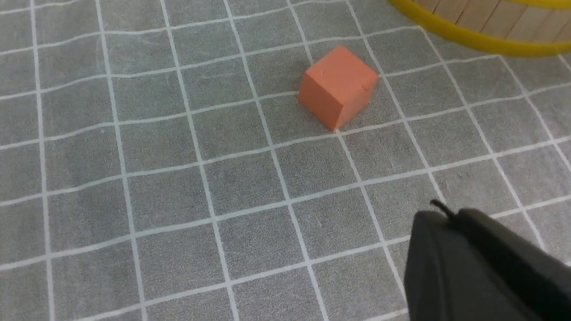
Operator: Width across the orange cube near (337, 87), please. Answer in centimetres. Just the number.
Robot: 4.7
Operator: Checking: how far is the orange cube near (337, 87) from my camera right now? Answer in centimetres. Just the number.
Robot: 33.1
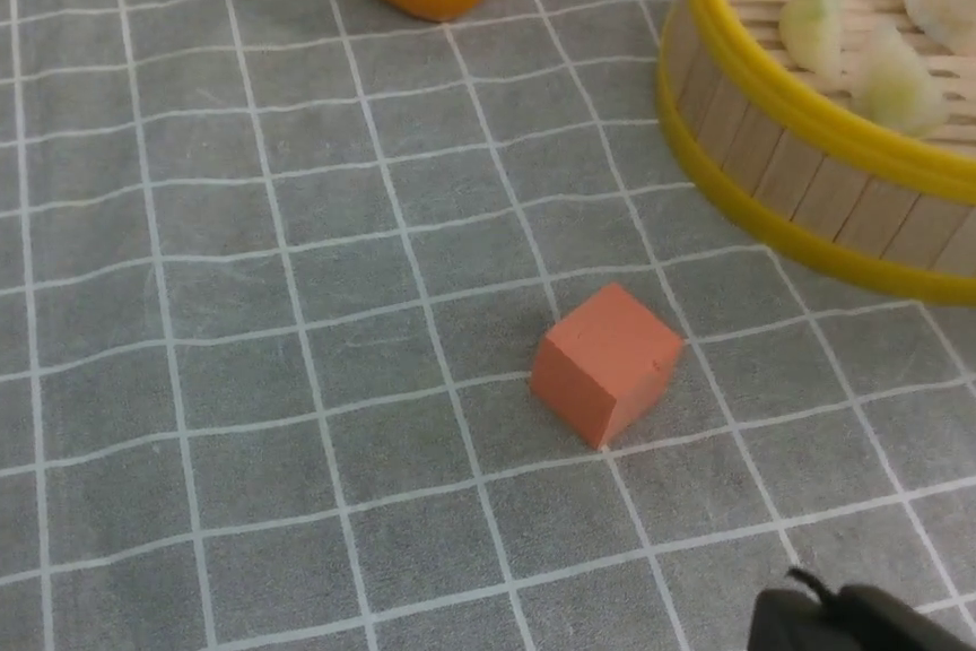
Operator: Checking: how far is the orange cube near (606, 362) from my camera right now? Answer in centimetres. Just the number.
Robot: 33.6
